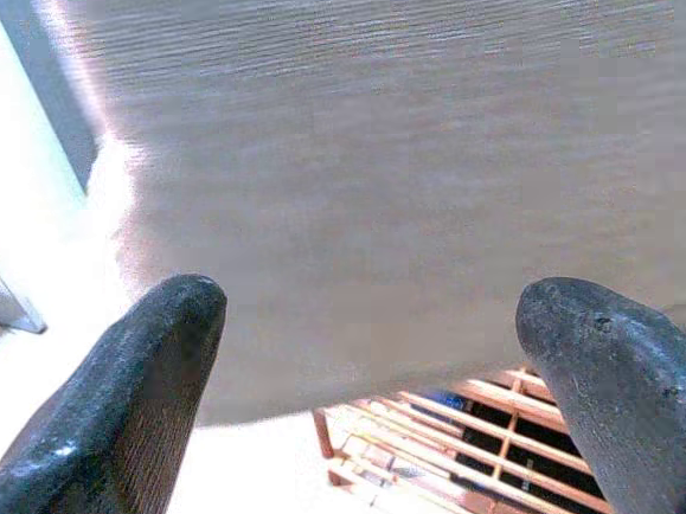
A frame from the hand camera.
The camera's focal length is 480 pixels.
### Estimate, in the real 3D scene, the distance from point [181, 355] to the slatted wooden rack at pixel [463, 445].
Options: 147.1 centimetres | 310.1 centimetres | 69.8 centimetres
69.8 centimetres

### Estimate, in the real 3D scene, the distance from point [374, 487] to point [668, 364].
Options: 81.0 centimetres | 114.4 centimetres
81.0 centimetres

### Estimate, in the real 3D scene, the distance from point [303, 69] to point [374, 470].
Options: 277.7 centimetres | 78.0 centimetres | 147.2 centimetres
78.0 centimetres

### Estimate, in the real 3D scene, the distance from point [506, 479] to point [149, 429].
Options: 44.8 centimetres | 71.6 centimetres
71.6 centimetres

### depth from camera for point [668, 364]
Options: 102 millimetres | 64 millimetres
64 millimetres

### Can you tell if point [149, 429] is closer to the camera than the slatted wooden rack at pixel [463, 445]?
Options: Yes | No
Yes

